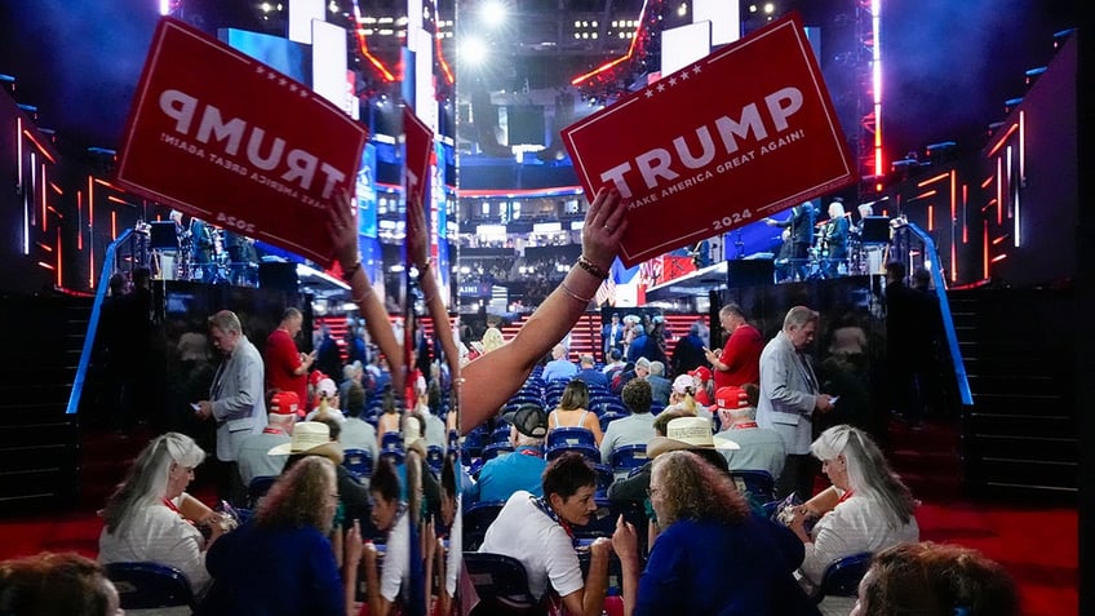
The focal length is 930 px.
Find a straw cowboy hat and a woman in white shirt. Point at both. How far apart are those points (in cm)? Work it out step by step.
Straw cowboy hat: pixel (688, 437), depth ≈ 414.3 cm
Woman in white shirt: pixel (852, 504), depth ≈ 404.0 cm
Difference in the image plane ≈ 75.2 cm
Depth difference = 414.3 − 404.0 = 10.3 cm
Total distance = √(difference in the image plane² + depth difference²) = √(75.2² + 10.3²) = 75.9 cm
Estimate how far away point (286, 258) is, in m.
1.605
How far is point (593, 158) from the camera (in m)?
2.501
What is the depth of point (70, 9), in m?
1.717
